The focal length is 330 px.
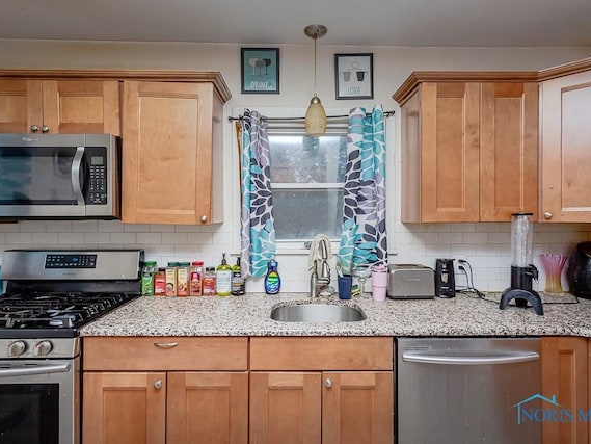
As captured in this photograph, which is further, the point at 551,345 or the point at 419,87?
the point at 419,87

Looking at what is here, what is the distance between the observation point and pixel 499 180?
1816 millimetres

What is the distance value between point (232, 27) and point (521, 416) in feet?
7.92

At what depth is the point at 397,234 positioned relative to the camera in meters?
2.15

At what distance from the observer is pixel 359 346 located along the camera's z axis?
1.45 metres

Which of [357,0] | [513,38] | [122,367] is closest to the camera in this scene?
[122,367]

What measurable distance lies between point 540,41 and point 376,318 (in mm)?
2013

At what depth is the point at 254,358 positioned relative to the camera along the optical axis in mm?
1447

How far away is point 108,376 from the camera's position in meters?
1.42

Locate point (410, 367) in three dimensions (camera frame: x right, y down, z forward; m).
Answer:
(0.49, 0.62, 1.43)

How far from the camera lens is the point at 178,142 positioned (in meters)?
1.77

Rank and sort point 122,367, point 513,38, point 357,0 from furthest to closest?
point 513,38 > point 357,0 > point 122,367

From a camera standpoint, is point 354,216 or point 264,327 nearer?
point 264,327

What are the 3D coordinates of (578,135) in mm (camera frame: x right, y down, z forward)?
(1442, -439, 1711)

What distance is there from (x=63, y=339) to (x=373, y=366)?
1.30 m

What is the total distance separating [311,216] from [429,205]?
734mm

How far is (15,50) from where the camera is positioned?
2.09 m

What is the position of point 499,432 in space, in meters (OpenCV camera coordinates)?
(0.86, 0.89, 1.42)

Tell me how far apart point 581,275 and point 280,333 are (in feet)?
5.82

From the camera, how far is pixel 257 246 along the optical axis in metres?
2.06

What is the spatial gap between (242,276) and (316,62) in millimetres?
1418

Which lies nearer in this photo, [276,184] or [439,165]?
[439,165]

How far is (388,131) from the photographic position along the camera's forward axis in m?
2.13
